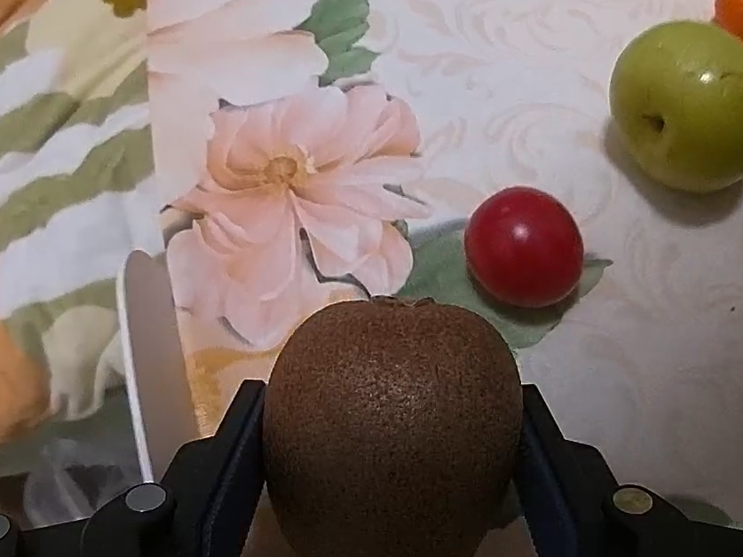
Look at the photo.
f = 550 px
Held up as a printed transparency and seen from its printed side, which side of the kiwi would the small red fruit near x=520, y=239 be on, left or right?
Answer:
right
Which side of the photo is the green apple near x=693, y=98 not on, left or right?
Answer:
left
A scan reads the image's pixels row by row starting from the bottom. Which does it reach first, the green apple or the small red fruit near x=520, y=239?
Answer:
the small red fruit
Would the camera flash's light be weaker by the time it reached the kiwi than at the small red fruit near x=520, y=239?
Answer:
no
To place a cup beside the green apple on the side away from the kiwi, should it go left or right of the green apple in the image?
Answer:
right
